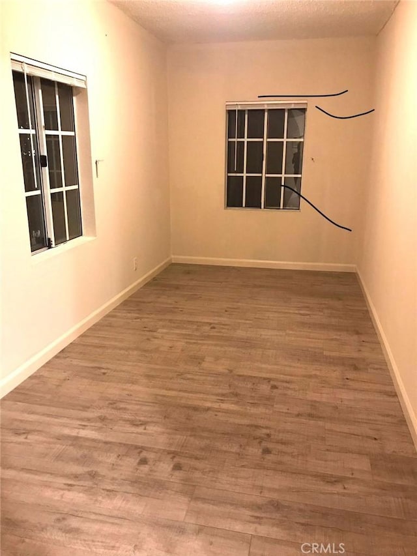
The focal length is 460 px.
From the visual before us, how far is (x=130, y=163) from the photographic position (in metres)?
4.30

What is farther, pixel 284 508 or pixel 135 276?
pixel 135 276

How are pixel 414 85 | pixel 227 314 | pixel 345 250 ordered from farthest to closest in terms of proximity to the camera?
pixel 345 250
pixel 227 314
pixel 414 85

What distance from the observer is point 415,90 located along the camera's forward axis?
9.18 ft

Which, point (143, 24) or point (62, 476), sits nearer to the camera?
point (62, 476)

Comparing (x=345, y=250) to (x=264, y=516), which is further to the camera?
(x=345, y=250)

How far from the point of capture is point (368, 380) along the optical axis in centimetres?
284

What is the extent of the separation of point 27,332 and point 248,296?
2207 millimetres

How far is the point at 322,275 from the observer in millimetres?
5160

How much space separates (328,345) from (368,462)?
1272 millimetres

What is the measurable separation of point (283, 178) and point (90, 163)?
8.04 feet

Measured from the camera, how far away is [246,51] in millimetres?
4922

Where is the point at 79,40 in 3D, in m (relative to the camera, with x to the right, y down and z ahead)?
(-0.92, -1.69, 3.26)

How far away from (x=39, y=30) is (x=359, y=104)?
3352mm

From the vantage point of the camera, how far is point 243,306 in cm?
416

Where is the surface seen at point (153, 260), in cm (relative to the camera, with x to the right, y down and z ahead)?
(-61, -20, 506)

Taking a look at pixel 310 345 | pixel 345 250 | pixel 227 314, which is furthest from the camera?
pixel 345 250

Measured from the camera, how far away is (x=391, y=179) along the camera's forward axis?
3.47 m

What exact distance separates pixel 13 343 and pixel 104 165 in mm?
1730

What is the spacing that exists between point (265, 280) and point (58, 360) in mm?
2532

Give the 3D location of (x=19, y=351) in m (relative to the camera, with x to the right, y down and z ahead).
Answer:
(-1.15, 0.45, 2.79)

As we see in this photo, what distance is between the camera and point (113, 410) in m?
2.54

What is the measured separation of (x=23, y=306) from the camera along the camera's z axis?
2789 millimetres
